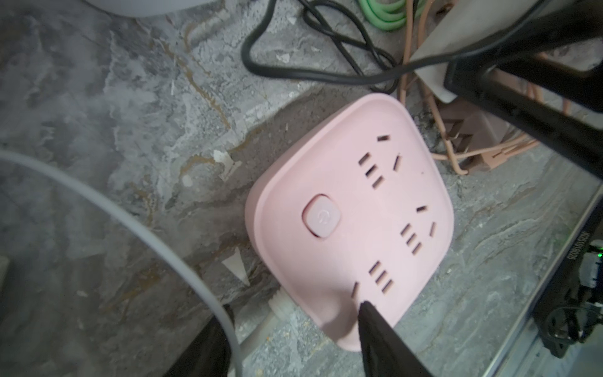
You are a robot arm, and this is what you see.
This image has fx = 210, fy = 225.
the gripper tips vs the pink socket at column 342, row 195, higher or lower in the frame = lower
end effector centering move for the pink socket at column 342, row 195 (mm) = right by 22, then up by 45
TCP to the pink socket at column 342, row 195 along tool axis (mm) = 21
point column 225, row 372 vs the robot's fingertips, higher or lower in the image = lower
